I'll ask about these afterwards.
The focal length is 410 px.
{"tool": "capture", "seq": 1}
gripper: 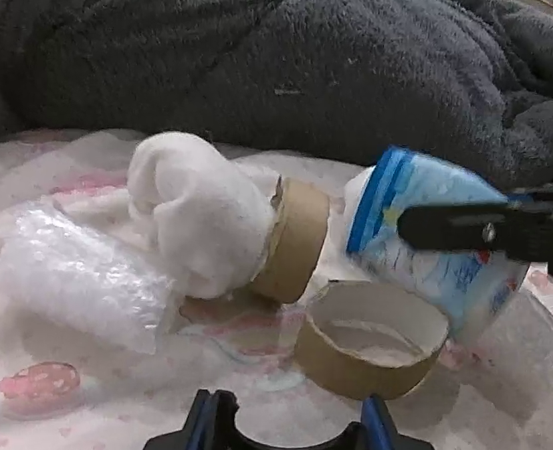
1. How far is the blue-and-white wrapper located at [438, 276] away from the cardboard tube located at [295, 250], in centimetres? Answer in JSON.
{"answer_cm": 5.7}
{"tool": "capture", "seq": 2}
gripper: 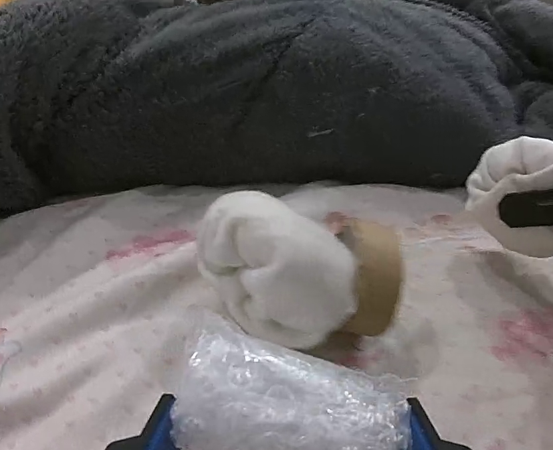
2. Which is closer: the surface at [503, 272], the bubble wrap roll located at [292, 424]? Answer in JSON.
{"answer": "bubble wrap roll located at [292, 424]"}
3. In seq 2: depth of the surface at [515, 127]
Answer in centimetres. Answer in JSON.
{"answer_cm": 30.2}
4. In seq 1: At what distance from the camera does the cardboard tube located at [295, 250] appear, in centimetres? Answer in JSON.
{"answer_cm": 14.6}
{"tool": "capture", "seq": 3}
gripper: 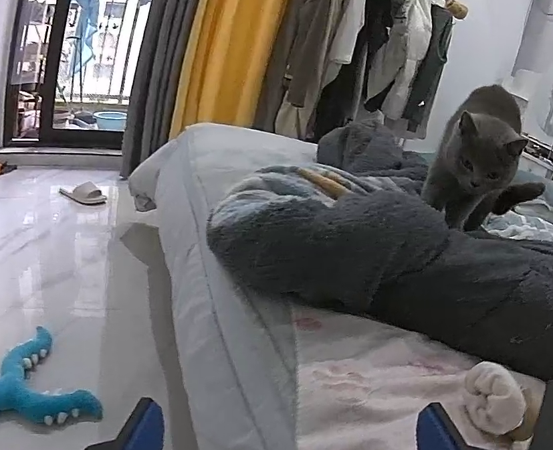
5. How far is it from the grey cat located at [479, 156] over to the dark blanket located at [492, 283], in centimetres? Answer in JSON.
{"answer_cm": 21.9}
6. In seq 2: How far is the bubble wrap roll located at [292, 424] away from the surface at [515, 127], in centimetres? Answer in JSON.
{"answer_cm": 32.1}
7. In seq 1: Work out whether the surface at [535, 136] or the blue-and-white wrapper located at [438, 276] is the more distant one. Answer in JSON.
{"answer": "surface at [535, 136]"}
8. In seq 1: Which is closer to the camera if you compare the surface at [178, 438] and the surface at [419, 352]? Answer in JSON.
{"answer": "surface at [178, 438]"}
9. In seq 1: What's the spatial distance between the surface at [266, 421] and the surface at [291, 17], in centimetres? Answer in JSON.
{"answer_cm": 23.6}
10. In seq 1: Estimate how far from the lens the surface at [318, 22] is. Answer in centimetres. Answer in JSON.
{"answer_cm": 24.8}
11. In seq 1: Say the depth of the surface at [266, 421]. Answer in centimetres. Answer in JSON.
{"answer_cm": 11.8}
